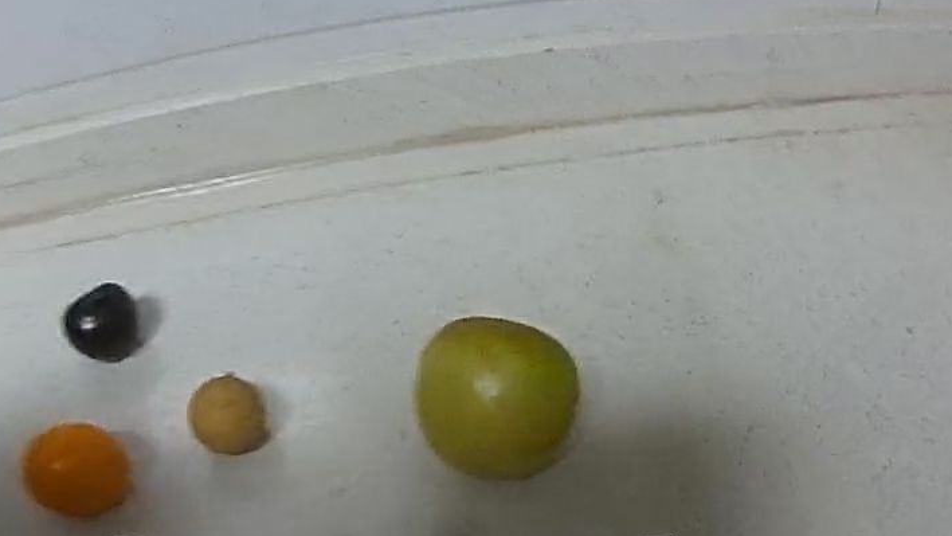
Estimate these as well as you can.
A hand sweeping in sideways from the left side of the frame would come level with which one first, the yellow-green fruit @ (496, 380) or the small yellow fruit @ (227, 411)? the small yellow fruit
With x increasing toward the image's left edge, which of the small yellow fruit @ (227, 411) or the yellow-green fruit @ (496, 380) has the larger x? the small yellow fruit
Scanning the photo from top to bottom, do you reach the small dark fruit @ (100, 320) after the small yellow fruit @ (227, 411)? no
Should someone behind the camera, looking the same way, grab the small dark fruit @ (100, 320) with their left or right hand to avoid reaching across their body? left
